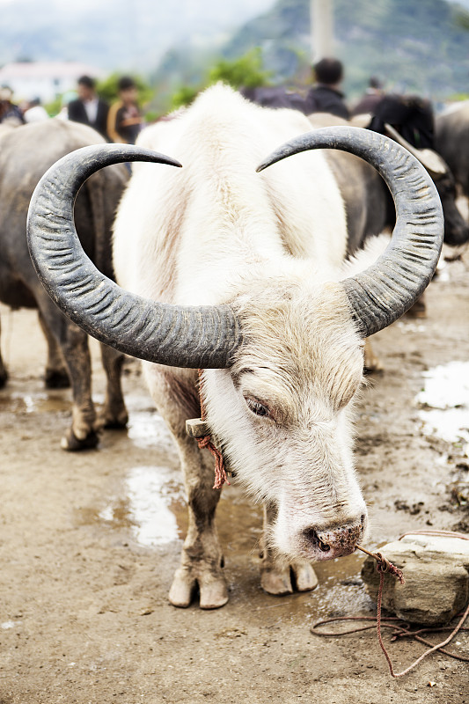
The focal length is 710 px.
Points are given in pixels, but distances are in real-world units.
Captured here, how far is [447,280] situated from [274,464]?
8048 mm

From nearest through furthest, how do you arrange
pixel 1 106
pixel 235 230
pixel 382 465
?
pixel 235 230 → pixel 382 465 → pixel 1 106

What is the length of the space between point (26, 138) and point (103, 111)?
15.0 feet

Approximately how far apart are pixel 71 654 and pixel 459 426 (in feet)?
10.9

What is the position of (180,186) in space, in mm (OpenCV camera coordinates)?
(-245, -757, 3230)

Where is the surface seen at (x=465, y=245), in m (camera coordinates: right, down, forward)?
(2.38, -1.11, 7.32)

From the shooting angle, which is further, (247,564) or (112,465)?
(112,465)

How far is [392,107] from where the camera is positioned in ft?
21.5

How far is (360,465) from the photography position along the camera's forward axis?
15.4 feet

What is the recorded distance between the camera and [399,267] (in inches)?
105

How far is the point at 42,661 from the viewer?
2965mm

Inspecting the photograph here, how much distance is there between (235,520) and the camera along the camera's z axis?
13.6ft

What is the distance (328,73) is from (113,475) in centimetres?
499

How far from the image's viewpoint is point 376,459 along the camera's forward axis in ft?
15.6

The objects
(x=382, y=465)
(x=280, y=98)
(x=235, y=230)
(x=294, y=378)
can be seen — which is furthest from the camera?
(x=280, y=98)

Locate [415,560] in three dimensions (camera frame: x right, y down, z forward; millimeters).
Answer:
(775, 889, 3023)

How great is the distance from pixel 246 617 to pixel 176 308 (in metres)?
1.55

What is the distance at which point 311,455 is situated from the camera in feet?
8.26

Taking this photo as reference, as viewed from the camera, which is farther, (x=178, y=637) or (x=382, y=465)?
(x=382, y=465)

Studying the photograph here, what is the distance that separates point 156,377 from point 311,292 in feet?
3.38

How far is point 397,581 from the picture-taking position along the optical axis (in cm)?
303

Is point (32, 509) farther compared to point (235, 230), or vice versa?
point (32, 509)

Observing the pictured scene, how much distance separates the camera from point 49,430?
5586 mm
